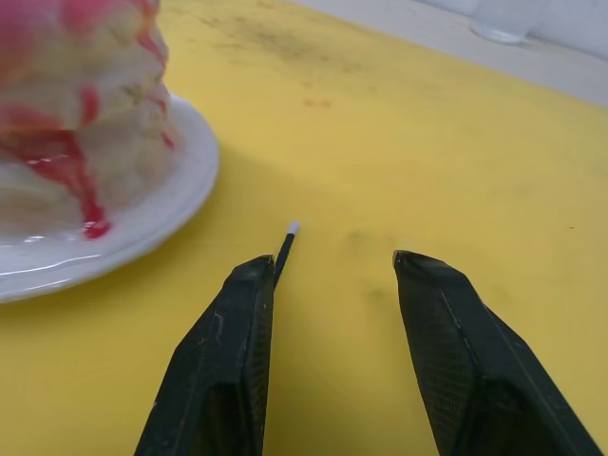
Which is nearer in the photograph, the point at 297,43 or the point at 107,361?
the point at 107,361

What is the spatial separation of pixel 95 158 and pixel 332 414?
8.9cm

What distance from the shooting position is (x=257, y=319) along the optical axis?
7.0 centimetres

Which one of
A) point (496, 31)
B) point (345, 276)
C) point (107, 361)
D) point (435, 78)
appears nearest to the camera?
point (107, 361)

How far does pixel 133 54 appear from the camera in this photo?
0.094 meters

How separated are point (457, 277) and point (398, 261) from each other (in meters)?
0.022

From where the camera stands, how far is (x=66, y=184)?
9.5cm

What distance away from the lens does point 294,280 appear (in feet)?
0.394

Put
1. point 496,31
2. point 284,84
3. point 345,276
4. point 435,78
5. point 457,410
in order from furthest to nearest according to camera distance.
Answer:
point 496,31 → point 435,78 → point 284,84 → point 345,276 → point 457,410

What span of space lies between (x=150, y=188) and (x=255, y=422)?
78 millimetres

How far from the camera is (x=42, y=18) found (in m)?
0.076

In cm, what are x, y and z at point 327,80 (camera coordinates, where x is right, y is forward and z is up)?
(1.6, 23.8, 9.3)

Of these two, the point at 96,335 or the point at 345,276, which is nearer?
the point at 96,335

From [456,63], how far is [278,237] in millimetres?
262

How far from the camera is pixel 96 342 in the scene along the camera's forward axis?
0.317 feet

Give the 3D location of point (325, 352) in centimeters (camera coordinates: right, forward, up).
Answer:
(0.6, 10.3, -3.6)

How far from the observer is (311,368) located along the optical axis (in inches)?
3.88

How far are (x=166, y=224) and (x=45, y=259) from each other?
0.033m

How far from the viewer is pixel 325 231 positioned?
0.454ft

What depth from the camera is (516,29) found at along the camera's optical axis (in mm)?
420

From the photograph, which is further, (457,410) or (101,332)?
(101,332)

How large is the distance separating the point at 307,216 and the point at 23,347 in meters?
0.095

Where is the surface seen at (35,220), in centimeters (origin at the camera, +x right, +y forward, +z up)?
(-7.0, 9.6, 0.1)
